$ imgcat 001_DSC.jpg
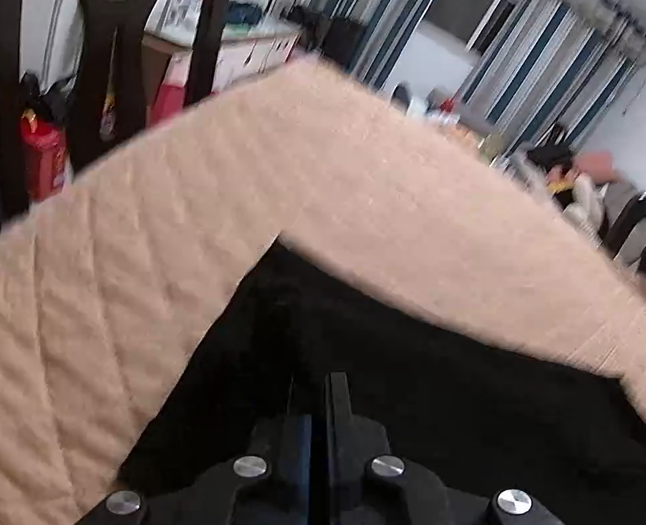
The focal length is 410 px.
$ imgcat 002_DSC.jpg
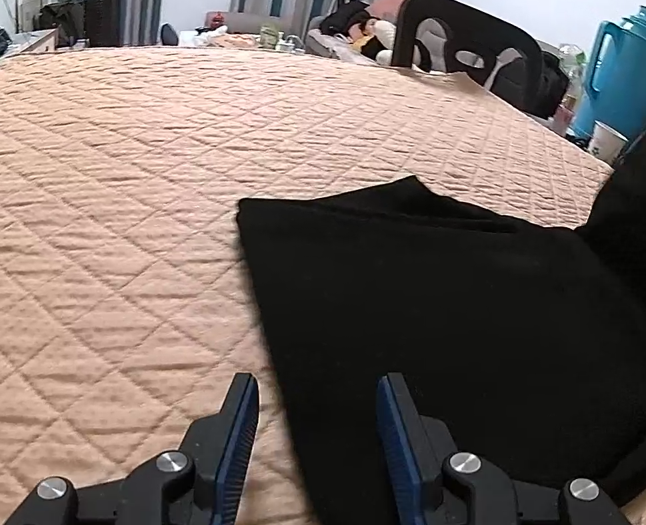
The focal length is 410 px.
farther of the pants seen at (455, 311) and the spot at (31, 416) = the pants seen at (455, 311)
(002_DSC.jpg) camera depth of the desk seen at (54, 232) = 18.9 cm
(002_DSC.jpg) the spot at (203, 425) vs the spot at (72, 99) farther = the spot at (72, 99)
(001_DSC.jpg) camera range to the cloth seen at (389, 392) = 18.3 cm
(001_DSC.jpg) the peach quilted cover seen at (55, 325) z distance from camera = 13.7 cm
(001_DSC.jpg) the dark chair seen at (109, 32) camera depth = 40.0 cm
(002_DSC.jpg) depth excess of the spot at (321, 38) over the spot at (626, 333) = 272.2 cm
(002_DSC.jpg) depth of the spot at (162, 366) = 14.7 cm
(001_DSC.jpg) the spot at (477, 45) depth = 364.0 cm
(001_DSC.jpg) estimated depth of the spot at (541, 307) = 35.3 cm
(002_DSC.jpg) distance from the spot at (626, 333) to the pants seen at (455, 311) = 12.0 cm
